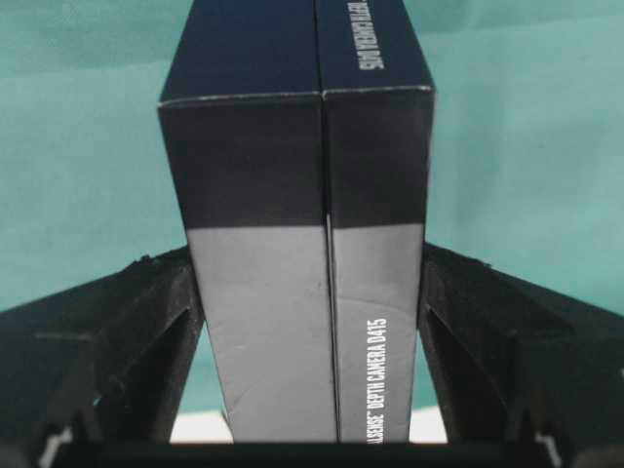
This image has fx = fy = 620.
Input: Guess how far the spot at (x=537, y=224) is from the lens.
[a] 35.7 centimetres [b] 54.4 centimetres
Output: a
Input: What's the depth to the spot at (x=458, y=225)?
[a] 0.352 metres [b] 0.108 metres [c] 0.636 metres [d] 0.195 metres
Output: a
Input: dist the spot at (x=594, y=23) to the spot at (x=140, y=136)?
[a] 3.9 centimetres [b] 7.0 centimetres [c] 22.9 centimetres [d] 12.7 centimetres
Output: c
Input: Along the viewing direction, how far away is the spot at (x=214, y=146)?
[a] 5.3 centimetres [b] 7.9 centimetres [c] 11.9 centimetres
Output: c
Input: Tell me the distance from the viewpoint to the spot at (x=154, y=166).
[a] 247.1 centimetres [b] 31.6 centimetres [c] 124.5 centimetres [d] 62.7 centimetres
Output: b
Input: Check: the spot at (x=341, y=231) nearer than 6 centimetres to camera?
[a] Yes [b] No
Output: b
